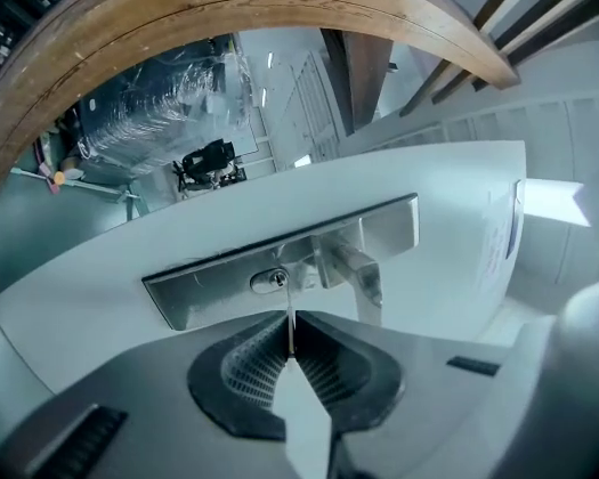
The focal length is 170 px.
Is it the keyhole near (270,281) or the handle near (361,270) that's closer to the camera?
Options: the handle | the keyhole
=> the handle
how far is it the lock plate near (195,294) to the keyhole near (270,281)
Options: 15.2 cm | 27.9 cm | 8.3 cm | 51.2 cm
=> 8.3 cm
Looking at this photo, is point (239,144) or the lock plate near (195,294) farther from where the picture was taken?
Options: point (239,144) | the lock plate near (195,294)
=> point (239,144)
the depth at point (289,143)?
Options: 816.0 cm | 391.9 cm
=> 391.9 cm
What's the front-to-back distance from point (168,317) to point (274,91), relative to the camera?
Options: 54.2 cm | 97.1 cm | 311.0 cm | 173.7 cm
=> 311.0 cm
